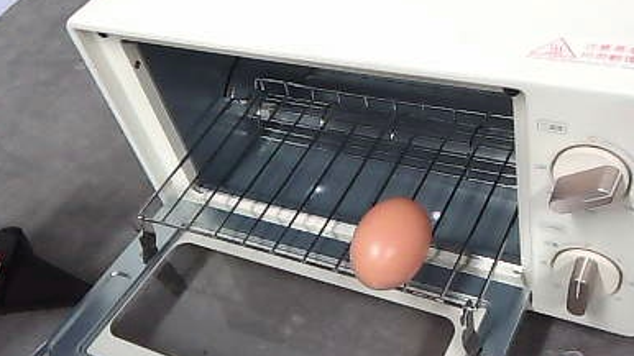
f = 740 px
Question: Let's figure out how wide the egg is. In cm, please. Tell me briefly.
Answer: Maybe 4.4 centimetres.

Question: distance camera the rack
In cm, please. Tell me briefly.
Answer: Depth: 61.8 centimetres.

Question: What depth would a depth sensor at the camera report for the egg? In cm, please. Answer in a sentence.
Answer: I'd say 42.1 centimetres.

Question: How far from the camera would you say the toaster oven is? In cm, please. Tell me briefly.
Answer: 35.2 centimetres, roughly.

